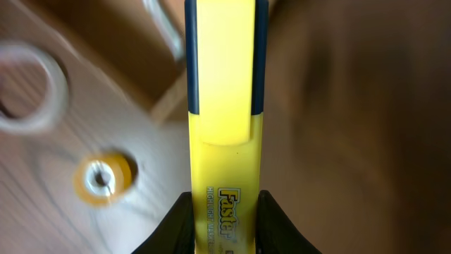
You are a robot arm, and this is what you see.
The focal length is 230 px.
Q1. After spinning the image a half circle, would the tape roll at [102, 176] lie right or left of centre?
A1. Right

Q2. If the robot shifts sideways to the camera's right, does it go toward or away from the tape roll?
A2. Away from

